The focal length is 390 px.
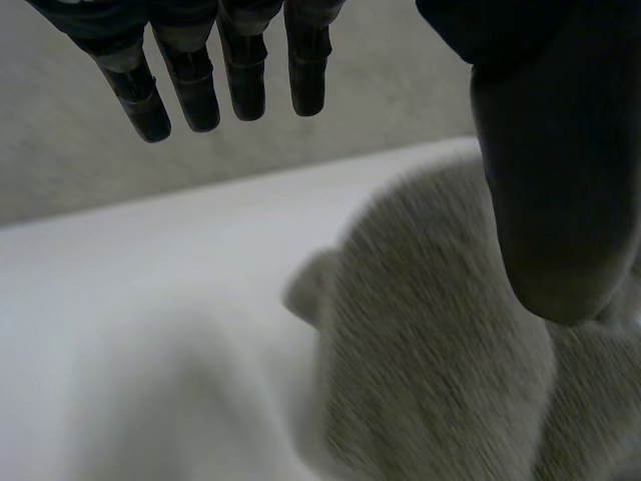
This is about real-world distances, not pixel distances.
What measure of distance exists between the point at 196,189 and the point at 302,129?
22.2cm

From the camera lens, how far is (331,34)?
68.0 centimetres

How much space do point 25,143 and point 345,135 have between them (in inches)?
20.22

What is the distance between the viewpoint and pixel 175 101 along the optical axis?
58.6 centimetres

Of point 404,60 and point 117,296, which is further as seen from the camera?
point 404,60

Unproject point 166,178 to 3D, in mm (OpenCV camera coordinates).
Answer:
(-246, -103, 623)

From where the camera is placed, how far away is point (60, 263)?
0.420 metres

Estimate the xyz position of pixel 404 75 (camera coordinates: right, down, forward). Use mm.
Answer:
(168, -342, 795)

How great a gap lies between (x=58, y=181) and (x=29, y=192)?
0.125 feet

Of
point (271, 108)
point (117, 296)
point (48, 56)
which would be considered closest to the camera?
point (117, 296)

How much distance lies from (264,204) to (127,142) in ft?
0.741

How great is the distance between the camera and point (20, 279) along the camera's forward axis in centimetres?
39.1

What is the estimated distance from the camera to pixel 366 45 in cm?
72.6

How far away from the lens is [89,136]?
1.796ft

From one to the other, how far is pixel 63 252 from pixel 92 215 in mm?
127

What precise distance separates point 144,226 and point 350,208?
270 millimetres

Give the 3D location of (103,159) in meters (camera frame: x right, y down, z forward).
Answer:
(-0.316, -0.122, 0.567)

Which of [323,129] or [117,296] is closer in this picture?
[117,296]

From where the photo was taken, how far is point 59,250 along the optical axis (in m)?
0.451

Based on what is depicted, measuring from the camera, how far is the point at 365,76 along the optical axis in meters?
0.748

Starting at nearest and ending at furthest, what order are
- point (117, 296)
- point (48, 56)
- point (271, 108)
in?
point (117, 296), point (48, 56), point (271, 108)

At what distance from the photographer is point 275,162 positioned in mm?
713

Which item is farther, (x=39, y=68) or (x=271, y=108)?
(x=271, y=108)
